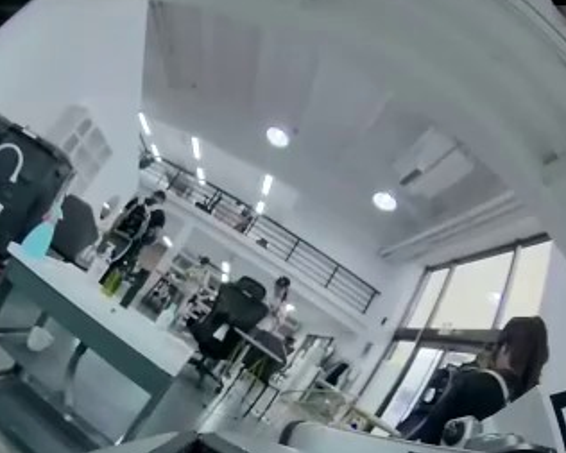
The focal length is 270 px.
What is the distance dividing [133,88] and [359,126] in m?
4.656

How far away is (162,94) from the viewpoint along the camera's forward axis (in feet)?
24.568

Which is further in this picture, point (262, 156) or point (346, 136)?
point (262, 156)

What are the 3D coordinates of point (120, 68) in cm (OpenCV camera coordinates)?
(-196.4, -227.4, 316.0)

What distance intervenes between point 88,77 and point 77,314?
11.063 ft

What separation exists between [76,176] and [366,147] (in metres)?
6.122

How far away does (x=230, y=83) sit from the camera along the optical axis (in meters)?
6.803

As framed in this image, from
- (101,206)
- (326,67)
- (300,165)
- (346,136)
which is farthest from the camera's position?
(300,165)

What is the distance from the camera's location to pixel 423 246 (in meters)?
6.446

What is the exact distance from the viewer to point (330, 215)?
7.729 metres

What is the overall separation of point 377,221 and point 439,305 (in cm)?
292.1

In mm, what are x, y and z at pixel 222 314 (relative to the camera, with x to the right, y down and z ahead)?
(-521, 789, 2334)

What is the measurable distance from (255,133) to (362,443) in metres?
7.836

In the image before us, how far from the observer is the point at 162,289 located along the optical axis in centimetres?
521.5

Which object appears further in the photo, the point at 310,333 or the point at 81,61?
the point at 310,333

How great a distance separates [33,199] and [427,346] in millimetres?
6134

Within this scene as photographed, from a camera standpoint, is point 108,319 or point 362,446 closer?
point 362,446

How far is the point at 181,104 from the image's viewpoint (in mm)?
7539

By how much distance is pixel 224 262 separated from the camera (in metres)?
6.782

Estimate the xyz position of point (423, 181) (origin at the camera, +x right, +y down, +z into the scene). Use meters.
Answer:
(2.845, -0.972, 5.739)

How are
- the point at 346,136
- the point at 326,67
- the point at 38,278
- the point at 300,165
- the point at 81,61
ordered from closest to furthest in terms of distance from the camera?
the point at 38,278
the point at 81,61
the point at 326,67
the point at 346,136
the point at 300,165

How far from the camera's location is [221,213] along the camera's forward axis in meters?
7.252

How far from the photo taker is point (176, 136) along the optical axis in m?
7.695
